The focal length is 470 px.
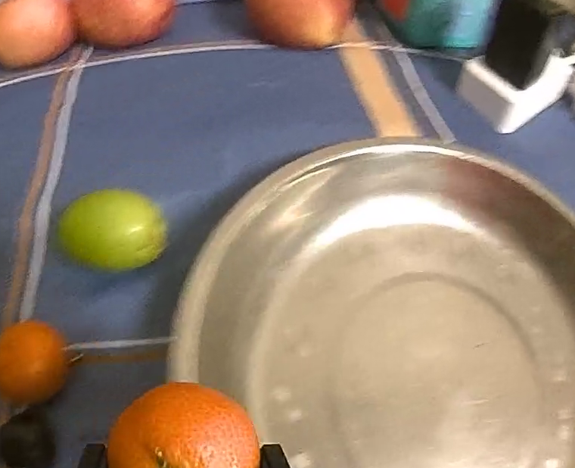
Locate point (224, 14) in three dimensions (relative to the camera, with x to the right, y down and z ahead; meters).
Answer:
(-0.041, -0.185, 0.355)

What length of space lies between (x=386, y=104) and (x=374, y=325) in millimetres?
150

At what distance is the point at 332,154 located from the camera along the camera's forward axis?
0.219 metres

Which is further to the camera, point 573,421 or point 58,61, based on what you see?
point 58,61

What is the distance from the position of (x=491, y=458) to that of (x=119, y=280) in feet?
0.626

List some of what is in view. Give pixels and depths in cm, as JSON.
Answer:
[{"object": "white charger", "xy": [529, 84], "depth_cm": 27.5}, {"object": "big steel dish", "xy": [424, 349], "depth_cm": 20.1}]

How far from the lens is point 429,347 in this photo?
202 millimetres

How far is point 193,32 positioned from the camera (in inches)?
13.15

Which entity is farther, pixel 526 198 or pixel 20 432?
pixel 526 198

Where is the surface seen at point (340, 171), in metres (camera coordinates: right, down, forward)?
(0.026, -0.030, 0.220)

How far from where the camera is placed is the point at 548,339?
0.683ft

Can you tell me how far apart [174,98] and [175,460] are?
24.1 centimetres

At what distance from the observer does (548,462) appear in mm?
174

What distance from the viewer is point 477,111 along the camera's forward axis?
30.4cm

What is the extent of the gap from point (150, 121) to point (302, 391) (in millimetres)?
181

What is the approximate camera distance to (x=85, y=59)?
314 millimetres

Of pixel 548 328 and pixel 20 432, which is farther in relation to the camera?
pixel 548 328

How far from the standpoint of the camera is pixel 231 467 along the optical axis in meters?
0.093
